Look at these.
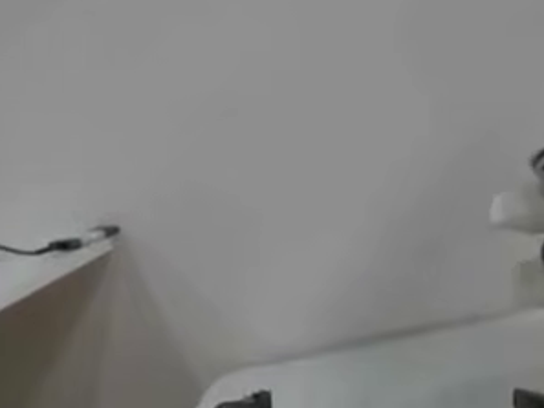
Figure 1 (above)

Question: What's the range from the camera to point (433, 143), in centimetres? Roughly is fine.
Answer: about 70 cm

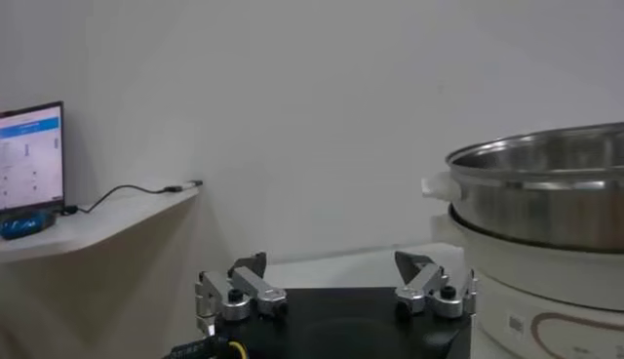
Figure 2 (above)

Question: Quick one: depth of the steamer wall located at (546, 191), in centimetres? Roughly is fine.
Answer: about 28 cm

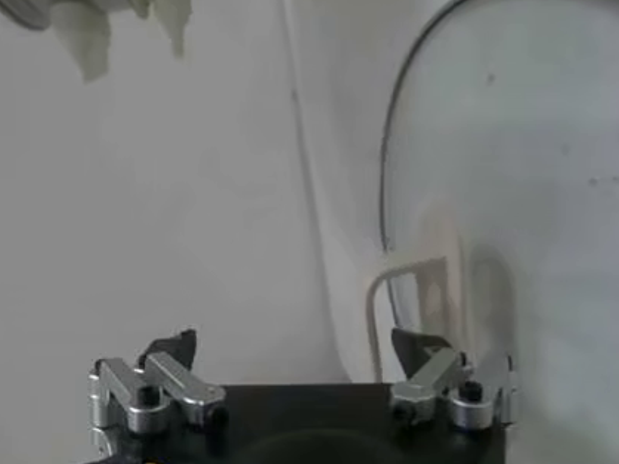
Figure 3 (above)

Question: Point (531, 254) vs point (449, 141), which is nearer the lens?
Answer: point (531, 254)

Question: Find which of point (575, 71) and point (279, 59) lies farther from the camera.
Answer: point (279, 59)

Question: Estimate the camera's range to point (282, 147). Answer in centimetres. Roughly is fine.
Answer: about 62 cm

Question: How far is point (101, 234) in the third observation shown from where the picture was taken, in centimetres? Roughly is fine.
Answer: about 59 cm

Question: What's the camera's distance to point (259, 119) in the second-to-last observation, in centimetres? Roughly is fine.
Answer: about 71 cm

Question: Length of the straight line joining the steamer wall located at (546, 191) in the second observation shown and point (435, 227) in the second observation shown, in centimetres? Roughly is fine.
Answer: about 16 cm

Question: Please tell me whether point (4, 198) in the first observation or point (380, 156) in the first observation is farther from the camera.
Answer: point (4, 198) in the first observation

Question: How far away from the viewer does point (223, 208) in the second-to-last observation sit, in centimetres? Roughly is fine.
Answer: about 76 cm

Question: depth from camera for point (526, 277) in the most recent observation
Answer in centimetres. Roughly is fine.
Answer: about 23 cm

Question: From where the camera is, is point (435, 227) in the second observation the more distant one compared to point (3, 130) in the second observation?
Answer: no

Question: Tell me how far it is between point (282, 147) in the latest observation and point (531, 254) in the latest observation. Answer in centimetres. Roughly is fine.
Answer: about 43 cm

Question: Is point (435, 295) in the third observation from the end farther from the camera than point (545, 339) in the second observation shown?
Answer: yes

